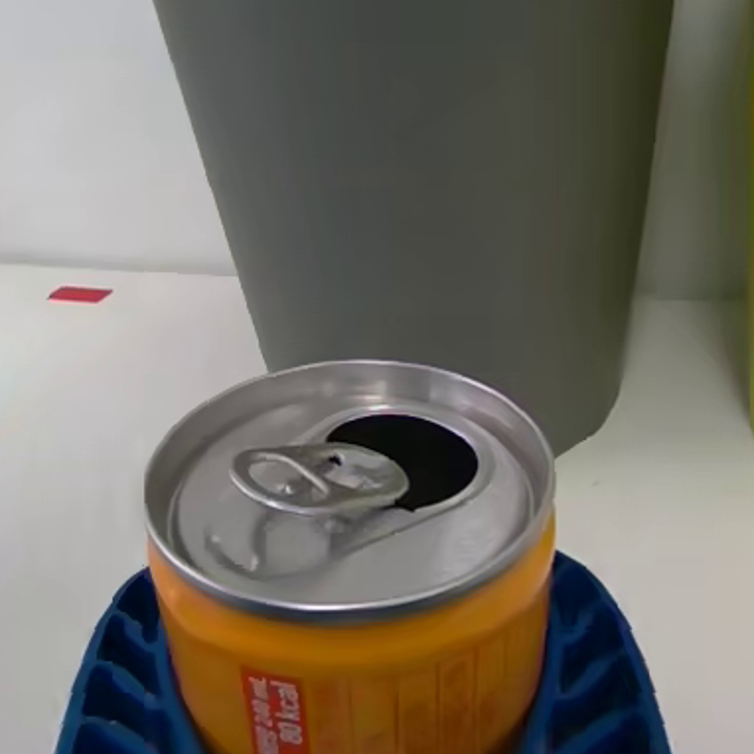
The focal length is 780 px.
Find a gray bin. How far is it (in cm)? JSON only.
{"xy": [429, 62], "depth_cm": 21.4}
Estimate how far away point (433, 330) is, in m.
0.262
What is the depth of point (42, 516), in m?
0.308
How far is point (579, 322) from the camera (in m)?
0.279
